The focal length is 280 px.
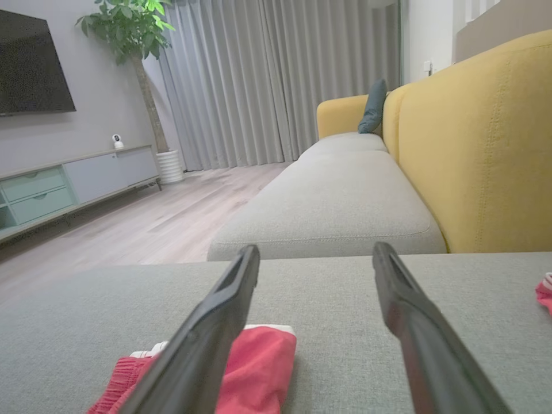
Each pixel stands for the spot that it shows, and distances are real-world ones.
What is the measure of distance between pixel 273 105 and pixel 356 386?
3853 millimetres

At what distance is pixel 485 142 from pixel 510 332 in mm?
336

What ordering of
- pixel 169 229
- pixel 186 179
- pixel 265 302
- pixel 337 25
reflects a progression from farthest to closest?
pixel 186 179
pixel 337 25
pixel 169 229
pixel 265 302

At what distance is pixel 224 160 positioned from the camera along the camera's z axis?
4214 mm

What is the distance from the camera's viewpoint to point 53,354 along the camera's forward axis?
33.0cm

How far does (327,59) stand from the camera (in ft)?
11.320

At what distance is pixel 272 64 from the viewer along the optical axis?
3.620m

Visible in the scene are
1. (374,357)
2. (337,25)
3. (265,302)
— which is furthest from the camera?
(337,25)

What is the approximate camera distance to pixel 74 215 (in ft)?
9.066

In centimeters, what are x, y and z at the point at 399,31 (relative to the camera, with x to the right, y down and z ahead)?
(137.9, -197.2, 314.3)

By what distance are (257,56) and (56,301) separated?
374.7 centimetres

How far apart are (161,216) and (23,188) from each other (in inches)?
33.60

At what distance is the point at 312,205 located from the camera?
728 mm

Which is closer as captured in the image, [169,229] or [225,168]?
[169,229]

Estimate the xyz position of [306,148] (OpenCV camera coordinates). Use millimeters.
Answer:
(411, -785, 3849)

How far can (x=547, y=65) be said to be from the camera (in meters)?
0.369

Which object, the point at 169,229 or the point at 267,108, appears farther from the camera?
the point at 267,108

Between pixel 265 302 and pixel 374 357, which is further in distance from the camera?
pixel 265 302

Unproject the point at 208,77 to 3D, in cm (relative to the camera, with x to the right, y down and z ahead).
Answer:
(-84.9, -165.4, 389.3)

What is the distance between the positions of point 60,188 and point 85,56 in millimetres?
1466

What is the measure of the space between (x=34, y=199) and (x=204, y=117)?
2.403 m

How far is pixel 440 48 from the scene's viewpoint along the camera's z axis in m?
1.684

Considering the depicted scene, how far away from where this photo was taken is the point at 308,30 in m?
3.412
